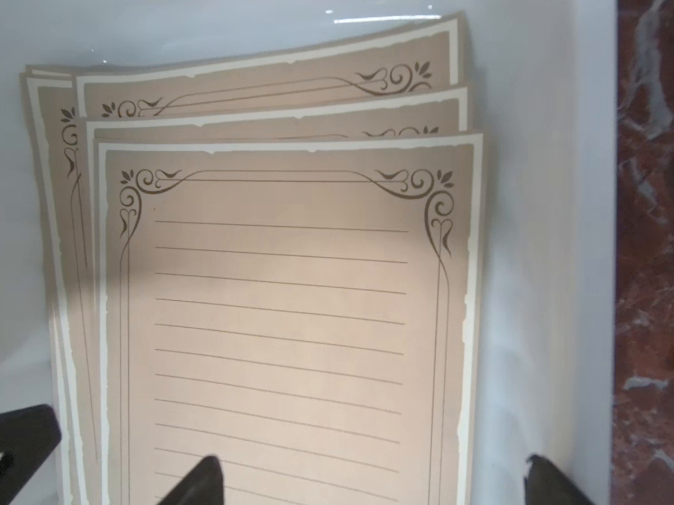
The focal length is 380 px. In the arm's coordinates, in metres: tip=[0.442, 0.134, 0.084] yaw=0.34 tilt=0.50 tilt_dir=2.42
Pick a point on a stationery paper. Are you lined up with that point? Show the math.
Stationery paper: at (288, 261)
Spot straight below the gripper: (415, 381)
Gap right in the image ≈ -0.058 m
Gap up in the image ≈ 0.046 m
Image right, in the arm's axes = (cos(yaw), sin(yaw)) = (cos(0.34), sin(0.34)) = (0.943, 0.333)
Image up, in the arm's axes = (-sin(yaw), cos(yaw)) = (-0.333, 0.943)
Move = gap right × image right + gap up × image up = -0.058 × (0.943, 0.333) + 0.046 × (-0.333, 0.943) = (-0.070, 0.024) m
Target = tip + move = (0.442, 0.134) + (-0.070, 0.024) = (0.372, 0.158) m
Distance to move = √((-0.070)² + 0.024²) = 0.074 m
Lined up (within 0.02 m)? 0.074 ≥ 0.02, so no
